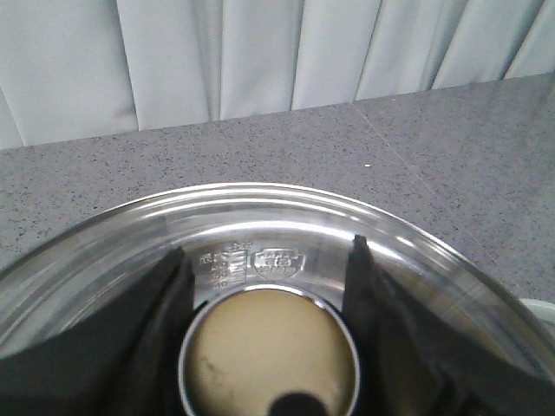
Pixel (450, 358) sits 7 cm from the camera.
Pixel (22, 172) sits 42 cm from the camera.
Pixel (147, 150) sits 46 cm from the camera.
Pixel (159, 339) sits 9 cm from the camera.
